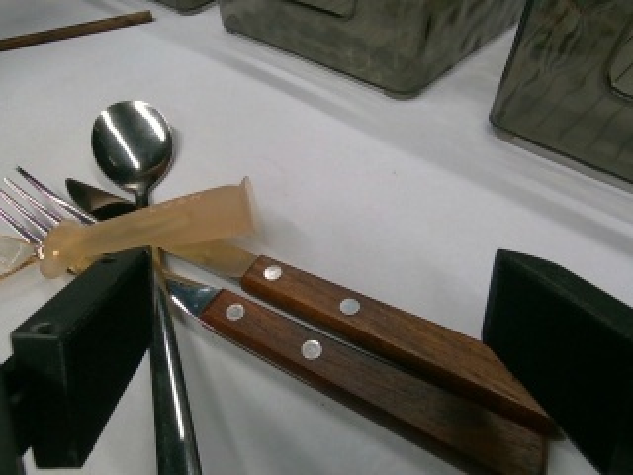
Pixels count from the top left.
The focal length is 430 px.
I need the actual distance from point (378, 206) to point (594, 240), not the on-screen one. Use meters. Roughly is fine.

0.07

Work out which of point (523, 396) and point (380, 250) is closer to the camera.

point (523, 396)

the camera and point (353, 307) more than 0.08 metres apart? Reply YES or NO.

YES

